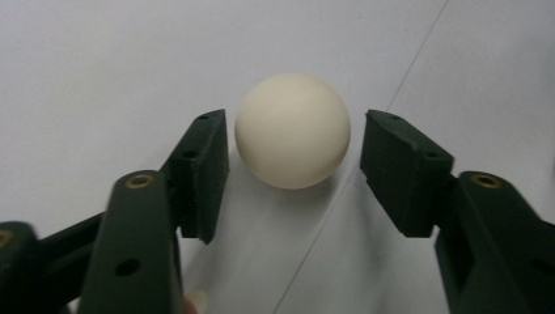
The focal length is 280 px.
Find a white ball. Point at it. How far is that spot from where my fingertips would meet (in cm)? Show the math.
Where the fingertips would meet: at (289, 144), depth: about 10.8 cm
White ball: at (292, 122), depth: about 8.3 cm
Ahead = object depth - fingertip depth = 8.3 - 10.8 = -2.5 cm
Right of the fingertips: about 0.0 cm
Down from the fingertips: about -0.5 cm
Distance = sqrt(ahead^2 + right^2 + down^2) = sqrt((-2.5)^2 + 0.0^2 + (-0.5)^2) = 2.5 cm
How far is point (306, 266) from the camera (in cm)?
10.1
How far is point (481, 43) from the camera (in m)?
0.16
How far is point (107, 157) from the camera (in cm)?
10.9
